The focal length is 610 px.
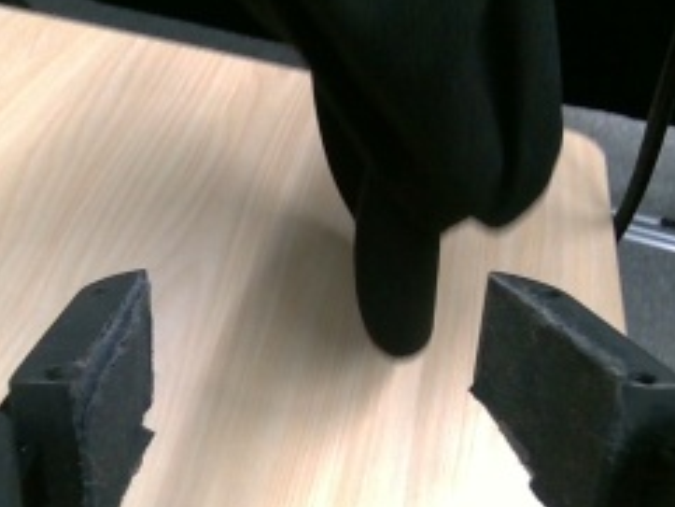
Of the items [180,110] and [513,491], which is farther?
[180,110]

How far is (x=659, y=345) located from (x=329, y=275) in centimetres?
110.5

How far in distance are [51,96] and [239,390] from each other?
27.3 centimetres

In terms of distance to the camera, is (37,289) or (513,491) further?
(37,289)

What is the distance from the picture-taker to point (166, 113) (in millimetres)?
424

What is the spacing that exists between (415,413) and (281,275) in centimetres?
10.4

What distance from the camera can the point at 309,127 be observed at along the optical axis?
436mm

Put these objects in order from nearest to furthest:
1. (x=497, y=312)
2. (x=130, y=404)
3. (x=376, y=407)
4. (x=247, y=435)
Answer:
(x=130, y=404), (x=497, y=312), (x=247, y=435), (x=376, y=407)

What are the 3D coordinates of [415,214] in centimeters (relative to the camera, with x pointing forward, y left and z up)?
(20.9, -2.5, 1.3)

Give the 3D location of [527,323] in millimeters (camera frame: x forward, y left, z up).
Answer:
(95, -28, -11)

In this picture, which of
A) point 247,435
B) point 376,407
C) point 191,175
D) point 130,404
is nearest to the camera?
point 130,404

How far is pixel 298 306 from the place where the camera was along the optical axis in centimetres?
32.7

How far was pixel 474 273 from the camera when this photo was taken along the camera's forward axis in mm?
365

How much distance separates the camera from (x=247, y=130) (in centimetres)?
42.4

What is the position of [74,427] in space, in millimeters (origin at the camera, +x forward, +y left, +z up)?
(67, 31, -20)

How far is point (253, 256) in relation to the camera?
1.135 feet

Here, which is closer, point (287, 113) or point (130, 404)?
point (130, 404)

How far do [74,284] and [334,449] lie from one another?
161 millimetres

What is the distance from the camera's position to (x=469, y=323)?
338 millimetres

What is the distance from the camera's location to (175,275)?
32.6 cm

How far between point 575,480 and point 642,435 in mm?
12

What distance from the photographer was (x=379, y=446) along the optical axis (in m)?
0.28
